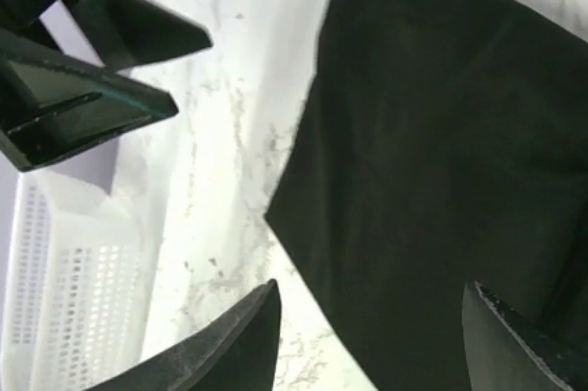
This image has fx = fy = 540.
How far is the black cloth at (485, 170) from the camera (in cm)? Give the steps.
Real span ≈ 20.7 cm
Opposite edges: (375, 386), (558, 28)
Span in pixels = √((558 - 375)² + (386 - 28)²) = 402 px
Distance = focal length · real span / span in pixels = 540 · 20.7 / 402 = 27.8 cm
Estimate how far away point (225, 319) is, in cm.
11.7
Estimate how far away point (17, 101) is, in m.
0.267
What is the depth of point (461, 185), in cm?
26.4
